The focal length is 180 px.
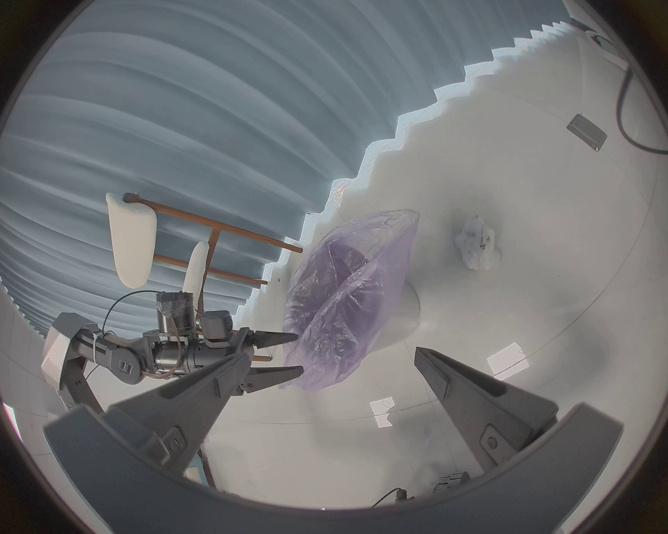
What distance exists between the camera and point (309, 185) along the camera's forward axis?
2.216 ft

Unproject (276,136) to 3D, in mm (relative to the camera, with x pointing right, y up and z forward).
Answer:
(-196, 449, 520)

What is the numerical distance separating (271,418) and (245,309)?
707 mm

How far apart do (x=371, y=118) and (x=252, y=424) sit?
1.64m

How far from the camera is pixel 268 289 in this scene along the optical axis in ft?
3.23

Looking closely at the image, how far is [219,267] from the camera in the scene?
831 millimetres

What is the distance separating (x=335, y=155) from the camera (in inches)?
22.43

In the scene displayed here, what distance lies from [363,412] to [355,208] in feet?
2.28

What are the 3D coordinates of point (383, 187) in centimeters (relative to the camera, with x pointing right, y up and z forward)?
(18.1, 28.8, 60.1)

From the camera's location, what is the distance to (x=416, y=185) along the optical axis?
509mm

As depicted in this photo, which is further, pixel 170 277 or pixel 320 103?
pixel 170 277

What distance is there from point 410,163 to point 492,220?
1.120 ft

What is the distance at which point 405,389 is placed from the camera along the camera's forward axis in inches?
15.03

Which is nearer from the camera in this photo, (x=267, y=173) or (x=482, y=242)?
(x=482, y=242)

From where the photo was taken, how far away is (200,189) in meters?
0.51

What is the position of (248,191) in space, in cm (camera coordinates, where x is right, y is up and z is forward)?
(-32.8, 29.6, 62.7)

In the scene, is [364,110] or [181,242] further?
[181,242]

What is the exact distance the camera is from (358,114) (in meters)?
0.51

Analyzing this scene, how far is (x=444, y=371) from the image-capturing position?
65 mm

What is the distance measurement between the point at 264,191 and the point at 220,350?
0.63 metres

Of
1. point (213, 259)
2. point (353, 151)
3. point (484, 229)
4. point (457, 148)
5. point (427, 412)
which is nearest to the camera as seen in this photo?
point (484, 229)

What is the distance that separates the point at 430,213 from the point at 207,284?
3.556 ft

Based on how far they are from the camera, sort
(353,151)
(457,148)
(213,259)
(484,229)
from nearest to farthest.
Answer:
(484,229), (457,148), (353,151), (213,259)
